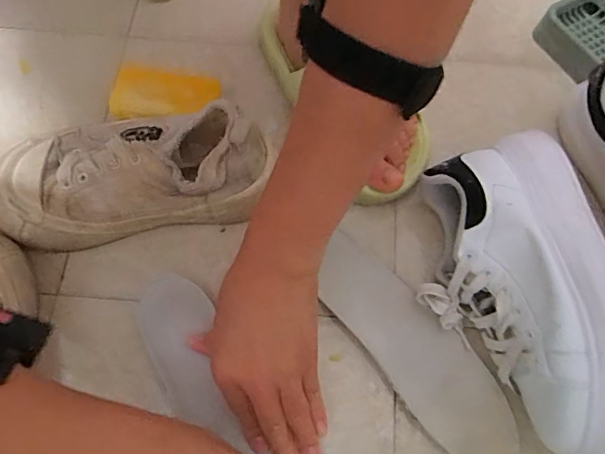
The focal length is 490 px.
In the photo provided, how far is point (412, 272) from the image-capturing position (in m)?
0.441

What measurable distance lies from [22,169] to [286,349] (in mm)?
274

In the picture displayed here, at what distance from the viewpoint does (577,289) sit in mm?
348

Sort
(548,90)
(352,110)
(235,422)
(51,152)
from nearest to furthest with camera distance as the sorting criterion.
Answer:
(352,110)
(235,422)
(51,152)
(548,90)

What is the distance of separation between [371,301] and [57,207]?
277 mm

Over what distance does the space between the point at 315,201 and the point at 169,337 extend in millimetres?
201

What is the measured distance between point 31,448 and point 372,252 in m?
0.298

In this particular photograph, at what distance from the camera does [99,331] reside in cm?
41.4

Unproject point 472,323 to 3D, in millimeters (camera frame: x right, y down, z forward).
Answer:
(145, 82, 419)

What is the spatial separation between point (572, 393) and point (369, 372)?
14.8cm

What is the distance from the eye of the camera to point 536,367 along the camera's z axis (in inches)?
13.76

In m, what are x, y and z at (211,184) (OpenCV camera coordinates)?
(-0.077, -0.036, 0.412)

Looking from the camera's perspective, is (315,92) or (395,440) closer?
(315,92)

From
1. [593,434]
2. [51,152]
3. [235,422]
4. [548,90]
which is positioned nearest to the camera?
[593,434]

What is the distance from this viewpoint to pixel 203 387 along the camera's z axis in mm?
391

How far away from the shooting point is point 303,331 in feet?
1.111

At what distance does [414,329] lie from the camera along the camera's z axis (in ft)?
1.369

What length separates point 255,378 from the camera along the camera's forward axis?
331 mm

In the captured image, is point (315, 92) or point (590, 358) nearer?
point (315, 92)

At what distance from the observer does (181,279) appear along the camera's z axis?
420 mm

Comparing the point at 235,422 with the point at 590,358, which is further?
the point at 235,422

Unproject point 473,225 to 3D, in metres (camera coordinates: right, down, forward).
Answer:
(0.136, -0.001, 0.393)

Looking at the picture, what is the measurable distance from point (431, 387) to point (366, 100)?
0.257m
